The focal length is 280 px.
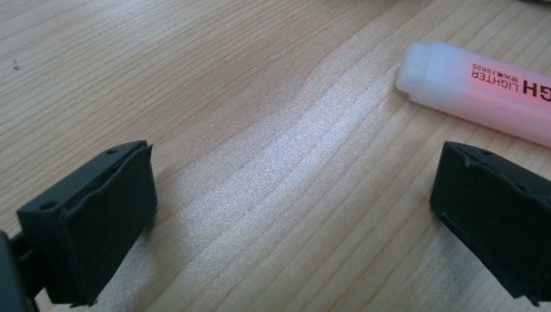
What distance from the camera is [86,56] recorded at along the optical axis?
11.9 cm

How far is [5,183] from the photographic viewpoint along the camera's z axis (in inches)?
3.83

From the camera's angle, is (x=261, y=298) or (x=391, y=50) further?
(x=391, y=50)

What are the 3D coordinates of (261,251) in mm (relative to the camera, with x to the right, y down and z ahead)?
(-4, 30, 90)

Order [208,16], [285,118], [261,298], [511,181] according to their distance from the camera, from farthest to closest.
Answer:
[208,16]
[285,118]
[261,298]
[511,181]

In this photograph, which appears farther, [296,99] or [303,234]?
[296,99]

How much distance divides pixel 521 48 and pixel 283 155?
11.8 centimetres

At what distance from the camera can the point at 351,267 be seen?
8.8 centimetres

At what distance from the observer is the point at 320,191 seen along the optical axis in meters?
0.098

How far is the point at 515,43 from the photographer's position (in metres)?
0.125

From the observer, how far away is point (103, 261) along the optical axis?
2.47 inches

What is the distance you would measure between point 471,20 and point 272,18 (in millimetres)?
93

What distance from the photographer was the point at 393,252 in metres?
0.090

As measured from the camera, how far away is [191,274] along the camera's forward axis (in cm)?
8.7

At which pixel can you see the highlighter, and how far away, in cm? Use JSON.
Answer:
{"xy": [481, 91], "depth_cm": 9.9}

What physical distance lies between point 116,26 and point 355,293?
144mm

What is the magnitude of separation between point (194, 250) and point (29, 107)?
8.8 cm

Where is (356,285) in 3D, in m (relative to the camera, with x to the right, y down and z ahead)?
(0.025, 0.040, 0.086)
